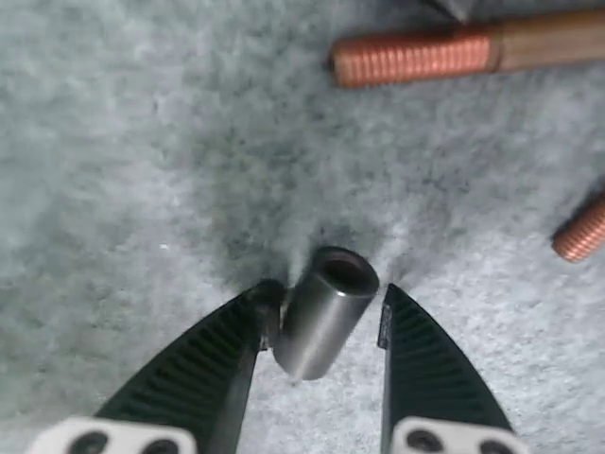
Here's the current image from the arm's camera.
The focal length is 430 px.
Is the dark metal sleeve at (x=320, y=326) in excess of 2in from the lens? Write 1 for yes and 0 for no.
1
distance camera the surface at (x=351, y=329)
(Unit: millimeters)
The distance from the camera to the surface at (x=351, y=329) is 103mm.
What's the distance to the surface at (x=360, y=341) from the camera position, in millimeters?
The surface at (x=360, y=341) is at a depth of 137mm.
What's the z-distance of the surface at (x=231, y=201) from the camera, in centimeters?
Relative to the camera, the surface at (x=231, y=201) sits at a depth of 9.9cm.
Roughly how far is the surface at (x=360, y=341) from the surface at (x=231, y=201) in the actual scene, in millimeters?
The actual distance between the surface at (x=360, y=341) and the surface at (x=231, y=201) is close to 67mm.
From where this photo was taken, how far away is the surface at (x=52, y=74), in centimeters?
Along the camera's viewing axis, the surface at (x=52, y=74) is 7.7cm out.
